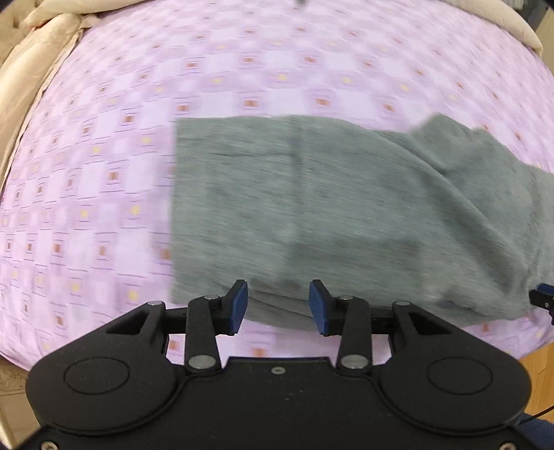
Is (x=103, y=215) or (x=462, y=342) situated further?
(x=103, y=215)

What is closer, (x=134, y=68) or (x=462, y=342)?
(x=462, y=342)

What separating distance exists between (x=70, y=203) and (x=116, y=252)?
10.3 centimetres

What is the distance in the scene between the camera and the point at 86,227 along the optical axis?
0.751ft

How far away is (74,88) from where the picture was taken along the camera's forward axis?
30.1 cm

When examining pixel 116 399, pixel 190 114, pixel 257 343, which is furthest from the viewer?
pixel 190 114

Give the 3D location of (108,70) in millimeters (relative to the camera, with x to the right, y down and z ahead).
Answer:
(-281, -280, 303)

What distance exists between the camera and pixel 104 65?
311 mm

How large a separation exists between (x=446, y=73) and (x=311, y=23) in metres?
0.230

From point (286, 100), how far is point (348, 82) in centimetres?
8.6

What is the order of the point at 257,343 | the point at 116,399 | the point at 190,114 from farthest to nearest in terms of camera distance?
the point at 190,114
the point at 257,343
the point at 116,399

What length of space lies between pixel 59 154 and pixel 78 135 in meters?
0.040

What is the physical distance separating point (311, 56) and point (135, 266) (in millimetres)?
327

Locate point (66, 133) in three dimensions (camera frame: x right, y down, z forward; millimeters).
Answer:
(-309, -154, 269)

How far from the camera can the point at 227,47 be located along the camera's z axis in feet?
0.972

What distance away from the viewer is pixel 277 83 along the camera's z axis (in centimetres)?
27.2

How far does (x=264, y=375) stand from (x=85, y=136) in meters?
0.366

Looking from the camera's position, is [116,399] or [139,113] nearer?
[116,399]

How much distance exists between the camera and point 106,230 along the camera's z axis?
22.8cm

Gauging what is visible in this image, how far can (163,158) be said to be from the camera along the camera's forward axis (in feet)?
0.808

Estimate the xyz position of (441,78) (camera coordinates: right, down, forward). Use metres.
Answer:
(0.246, -0.241, 0.284)

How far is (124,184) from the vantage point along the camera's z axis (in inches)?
9.45

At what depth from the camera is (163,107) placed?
267mm
